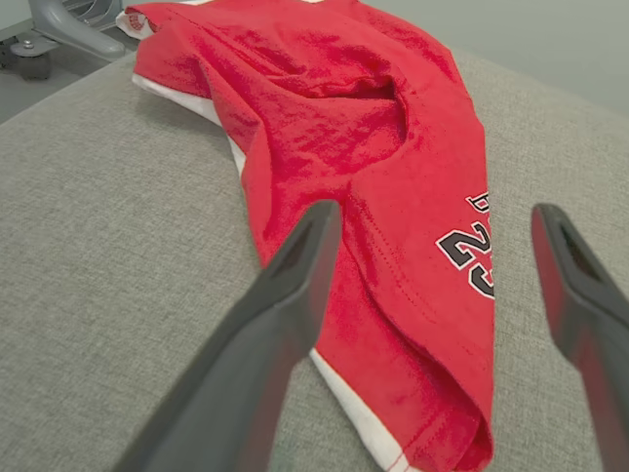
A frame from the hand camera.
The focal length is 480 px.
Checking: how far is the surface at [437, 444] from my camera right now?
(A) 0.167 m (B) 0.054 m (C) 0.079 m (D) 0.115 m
(A) 0.167 m
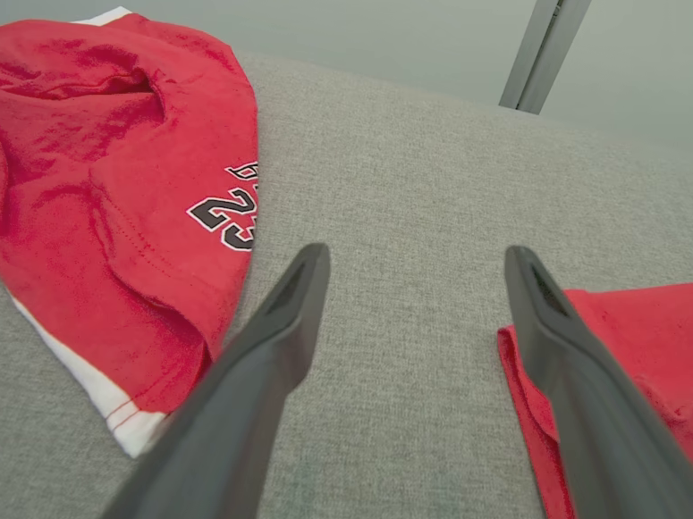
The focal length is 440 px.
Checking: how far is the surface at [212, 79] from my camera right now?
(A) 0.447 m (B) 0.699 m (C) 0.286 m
(C) 0.286 m
